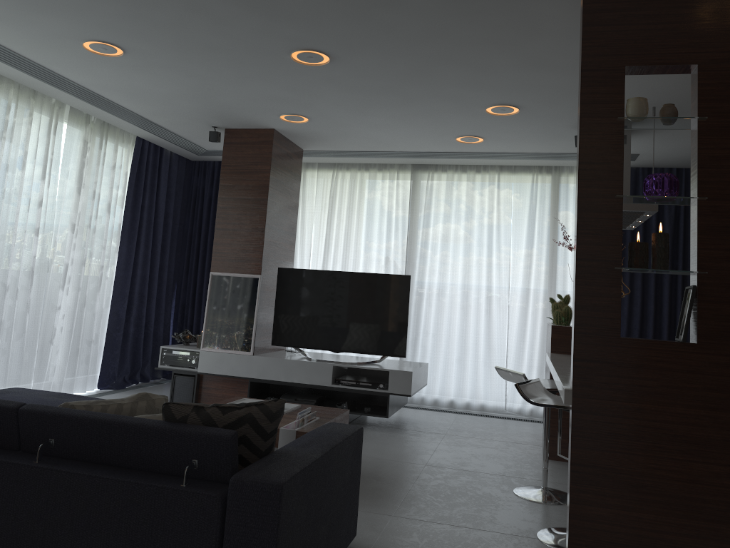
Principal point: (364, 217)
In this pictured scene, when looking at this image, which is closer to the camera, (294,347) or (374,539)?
(374,539)

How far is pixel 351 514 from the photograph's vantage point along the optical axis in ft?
8.70

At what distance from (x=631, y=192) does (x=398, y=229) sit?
2.41m

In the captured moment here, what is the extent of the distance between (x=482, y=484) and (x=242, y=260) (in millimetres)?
2891

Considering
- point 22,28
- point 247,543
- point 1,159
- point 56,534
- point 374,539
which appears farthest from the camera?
point 1,159

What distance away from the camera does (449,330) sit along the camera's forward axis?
21.6 ft

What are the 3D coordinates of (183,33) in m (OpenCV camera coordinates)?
(-1.09, -1.10, 3.77)

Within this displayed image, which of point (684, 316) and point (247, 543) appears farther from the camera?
point (684, 316)

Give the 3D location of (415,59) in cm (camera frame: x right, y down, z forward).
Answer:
(32, -98, 391)

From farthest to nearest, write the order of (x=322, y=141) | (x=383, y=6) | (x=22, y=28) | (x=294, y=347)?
(x=322, y=141) > (x=294, y=347) > (x=22, y=28) > (x=383, y=6)

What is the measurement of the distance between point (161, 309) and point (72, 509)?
518 cm

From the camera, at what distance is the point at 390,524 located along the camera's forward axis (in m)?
3.01

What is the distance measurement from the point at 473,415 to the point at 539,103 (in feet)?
10.6

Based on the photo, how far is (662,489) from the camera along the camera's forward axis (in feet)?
7.81

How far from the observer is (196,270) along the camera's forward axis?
24.1ft

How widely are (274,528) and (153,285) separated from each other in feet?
17.7

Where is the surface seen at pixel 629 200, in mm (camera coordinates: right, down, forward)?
(1101, -70, 2619)

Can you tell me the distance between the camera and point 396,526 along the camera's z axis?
9.80ft

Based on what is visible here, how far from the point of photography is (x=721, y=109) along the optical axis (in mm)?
2518

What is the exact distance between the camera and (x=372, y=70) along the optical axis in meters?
4.15

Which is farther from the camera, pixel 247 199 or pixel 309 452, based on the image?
pixel 247 199

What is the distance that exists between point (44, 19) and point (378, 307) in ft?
10.8

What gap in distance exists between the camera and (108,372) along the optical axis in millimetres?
6228
